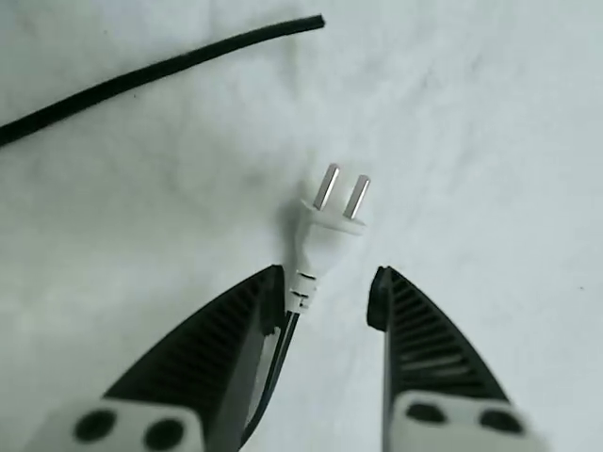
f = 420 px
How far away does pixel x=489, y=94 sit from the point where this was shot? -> About 15.0 cm from the camera.
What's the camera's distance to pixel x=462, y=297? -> I'd estimate 16.0 cm.
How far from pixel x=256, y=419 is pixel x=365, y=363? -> roughly 4.4 cm
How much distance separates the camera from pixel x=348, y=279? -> 15.2 cm from the camera.
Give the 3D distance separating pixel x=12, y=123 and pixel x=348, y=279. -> Looks like 11.6 cm.
